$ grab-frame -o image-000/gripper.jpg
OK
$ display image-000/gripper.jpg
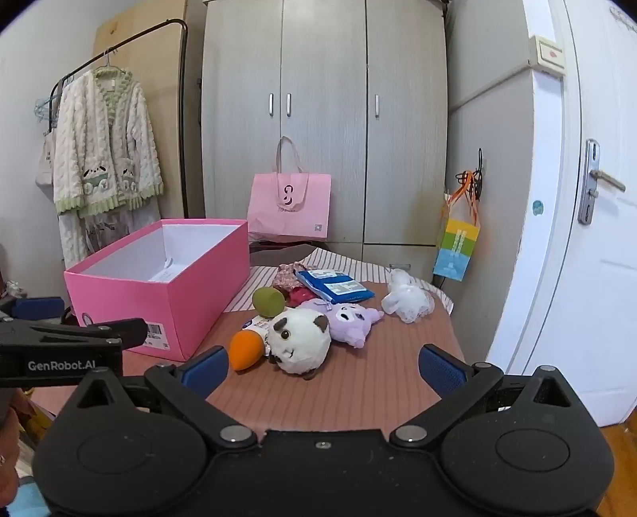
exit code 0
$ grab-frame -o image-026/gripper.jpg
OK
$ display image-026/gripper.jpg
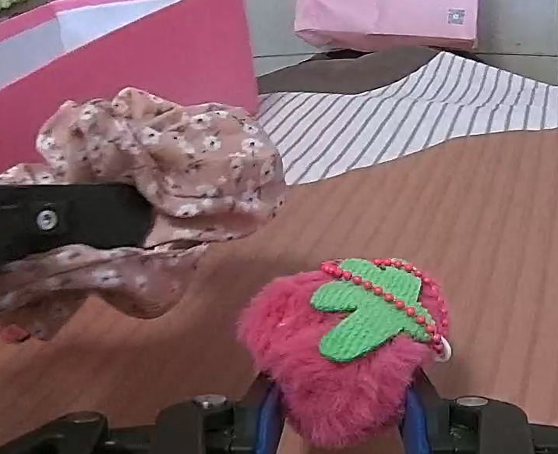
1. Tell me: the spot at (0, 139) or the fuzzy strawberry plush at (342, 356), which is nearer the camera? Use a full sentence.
In the depth comparison of the spot at (0, 139) and the fuzzy strawberry plush at (342, 356), the closer one is the fuzzy strawberry plush at (342, 356).
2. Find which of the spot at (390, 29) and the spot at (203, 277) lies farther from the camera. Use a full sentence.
Of the spot at (390, 29) and the spot at (203, 277), the one with the larger depth is the spot at (390, 29).
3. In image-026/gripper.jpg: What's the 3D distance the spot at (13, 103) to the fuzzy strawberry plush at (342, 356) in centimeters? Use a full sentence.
A straight line from the spot at (13, 103) to the fuzzy strawberry plush at (342, 356) would be 19.2 centimeters long.
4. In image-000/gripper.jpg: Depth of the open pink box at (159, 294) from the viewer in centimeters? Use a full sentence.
The depth of the open pink box at (159, 294) is 29.1 centimeters.
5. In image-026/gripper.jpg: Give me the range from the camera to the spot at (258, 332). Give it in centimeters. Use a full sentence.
The range from the camera to the spot at (258, 332) is 13.9 centimeters.
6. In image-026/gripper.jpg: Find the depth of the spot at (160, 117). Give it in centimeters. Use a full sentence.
By my estimate, the spot at (160, 117) is 17.6 centimeters from the camera.
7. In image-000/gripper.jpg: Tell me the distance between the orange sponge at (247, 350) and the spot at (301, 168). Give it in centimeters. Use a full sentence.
The actual distance between the orange sponge at (247, 350) and the spot at (301, 168) is close to 99.5 centimeters.
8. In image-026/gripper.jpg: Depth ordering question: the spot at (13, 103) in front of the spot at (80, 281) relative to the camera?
No
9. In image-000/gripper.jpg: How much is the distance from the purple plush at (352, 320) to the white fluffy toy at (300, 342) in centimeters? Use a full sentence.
Measured in 3D, the distance from the purple plush at (352, 320) to the white fluffy toy at (300, 342) is 9.5 centimeters.
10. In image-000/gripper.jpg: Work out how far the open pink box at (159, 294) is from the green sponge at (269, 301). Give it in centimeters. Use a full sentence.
The direct distance between the open pink box at (159, 294) and the green sponge at (269, 301) works out to 14.8 centimeters.
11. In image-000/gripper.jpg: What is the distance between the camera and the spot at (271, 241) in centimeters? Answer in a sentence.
The distance between the camera and the spot at (271, 241) comes out to 116.7 centimeters.
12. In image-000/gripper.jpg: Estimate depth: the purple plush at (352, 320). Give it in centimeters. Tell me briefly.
The purple plush at (352, 320) sits 37.3 centimeters from the camera.
